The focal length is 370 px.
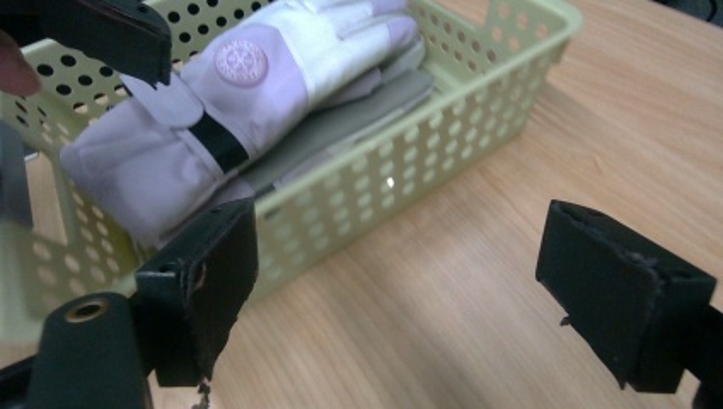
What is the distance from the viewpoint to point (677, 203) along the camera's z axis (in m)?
0.219

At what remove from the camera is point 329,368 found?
0.187 m

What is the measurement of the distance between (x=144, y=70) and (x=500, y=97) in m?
0.168

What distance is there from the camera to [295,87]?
21.2 centimetres

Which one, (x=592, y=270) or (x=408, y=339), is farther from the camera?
(x=408, y=339)

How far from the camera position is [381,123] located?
254mm

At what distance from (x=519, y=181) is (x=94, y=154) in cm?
24.3

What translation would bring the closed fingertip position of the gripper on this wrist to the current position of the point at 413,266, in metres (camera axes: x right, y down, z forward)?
(0.021, 0.029, 0.101)

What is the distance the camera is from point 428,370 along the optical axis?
18.3cm

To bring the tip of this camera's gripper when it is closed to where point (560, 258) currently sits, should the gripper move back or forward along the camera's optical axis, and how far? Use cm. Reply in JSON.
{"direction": "back", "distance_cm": 2.8}

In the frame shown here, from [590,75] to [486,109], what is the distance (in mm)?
145

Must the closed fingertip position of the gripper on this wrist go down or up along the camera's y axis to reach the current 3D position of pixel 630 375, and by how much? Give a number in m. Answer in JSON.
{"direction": "down", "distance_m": 0.024}

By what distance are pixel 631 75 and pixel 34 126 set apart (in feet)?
1.346

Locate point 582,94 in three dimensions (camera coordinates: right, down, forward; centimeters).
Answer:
(16.6, -8.2, 27.5)

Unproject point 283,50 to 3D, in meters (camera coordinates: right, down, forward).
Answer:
(-0.047, -0.093, 0.224)

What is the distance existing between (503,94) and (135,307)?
196mm

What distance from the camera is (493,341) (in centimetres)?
18.7

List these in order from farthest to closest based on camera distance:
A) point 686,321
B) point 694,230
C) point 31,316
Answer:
1. point 694,230
2. point 31,316
3. point 686,321

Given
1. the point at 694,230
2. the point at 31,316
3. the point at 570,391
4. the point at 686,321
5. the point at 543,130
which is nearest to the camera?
the point at 686,321

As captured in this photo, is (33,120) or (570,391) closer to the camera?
(570,391)

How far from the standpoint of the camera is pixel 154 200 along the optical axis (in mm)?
183

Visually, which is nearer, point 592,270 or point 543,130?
point 592,270

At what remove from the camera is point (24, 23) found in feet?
0.359

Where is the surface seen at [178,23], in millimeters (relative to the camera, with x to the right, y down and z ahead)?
(-133, -132, 268)

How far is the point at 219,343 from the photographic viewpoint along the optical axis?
0.235 ft

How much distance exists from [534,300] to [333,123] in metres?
0.159

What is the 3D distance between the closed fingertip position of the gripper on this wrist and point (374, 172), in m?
0.073
